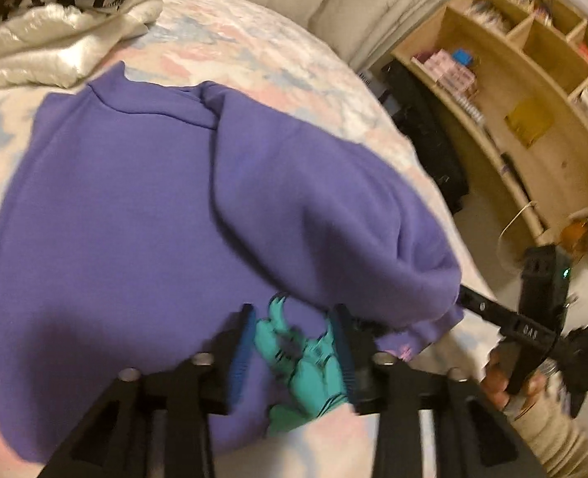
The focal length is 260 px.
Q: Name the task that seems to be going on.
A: Folding a garment
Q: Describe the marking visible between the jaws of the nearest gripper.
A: It is a green printed design on the fabric.
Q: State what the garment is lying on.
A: The garment is lying on a bed with a pale, multicoloured patterned cover.
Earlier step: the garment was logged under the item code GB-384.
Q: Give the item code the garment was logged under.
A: The garment was logged under item code GB-384.
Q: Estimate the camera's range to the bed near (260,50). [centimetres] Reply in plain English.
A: From the viewpoint of this photo, the bed near (260,50) is 46.7 cm away.
